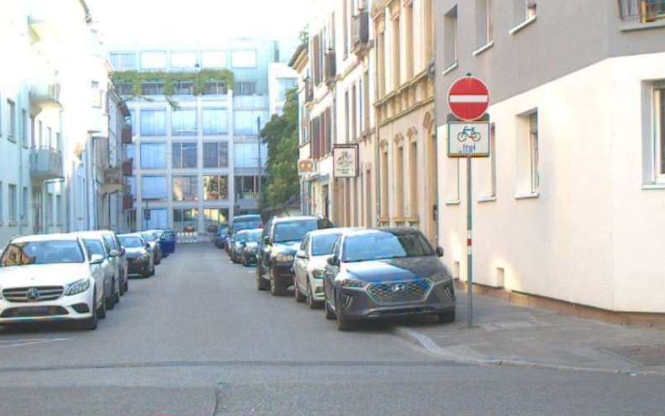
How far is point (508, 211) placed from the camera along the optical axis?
24484 millimetres

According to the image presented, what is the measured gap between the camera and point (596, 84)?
1908 cm

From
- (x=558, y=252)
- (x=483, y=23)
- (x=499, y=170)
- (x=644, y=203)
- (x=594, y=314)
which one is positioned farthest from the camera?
(x=483, y=23)

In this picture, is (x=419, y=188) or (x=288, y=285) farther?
(x=419, y=188)

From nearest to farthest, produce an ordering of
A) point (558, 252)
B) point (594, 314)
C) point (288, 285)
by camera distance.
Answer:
point (594, 314) < point (558, 252) < point (288, 285)

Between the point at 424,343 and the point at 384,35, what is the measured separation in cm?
2387

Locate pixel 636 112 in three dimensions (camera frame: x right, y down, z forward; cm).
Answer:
(396, -120, 1810)

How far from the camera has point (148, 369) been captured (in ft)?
47.6

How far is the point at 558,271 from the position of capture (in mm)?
21228

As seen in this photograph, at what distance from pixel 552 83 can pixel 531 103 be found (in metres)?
1.42

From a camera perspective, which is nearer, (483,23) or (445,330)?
(445,330)

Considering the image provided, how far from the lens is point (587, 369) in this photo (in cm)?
1456

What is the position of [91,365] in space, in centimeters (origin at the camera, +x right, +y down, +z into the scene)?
(-270, 169, 1516)

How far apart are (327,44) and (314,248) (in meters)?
31.2

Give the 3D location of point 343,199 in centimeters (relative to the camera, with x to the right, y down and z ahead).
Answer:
(39, -29, 5207)

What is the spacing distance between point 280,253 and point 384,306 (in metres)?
11.6

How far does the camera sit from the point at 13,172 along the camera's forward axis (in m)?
46.6

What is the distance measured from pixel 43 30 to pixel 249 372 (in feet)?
135

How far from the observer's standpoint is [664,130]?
1821 centimetres

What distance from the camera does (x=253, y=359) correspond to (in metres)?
15.7

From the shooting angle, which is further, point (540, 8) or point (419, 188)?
point (419, 188)

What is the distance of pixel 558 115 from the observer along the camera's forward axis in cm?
2102

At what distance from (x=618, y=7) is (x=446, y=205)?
1252cm
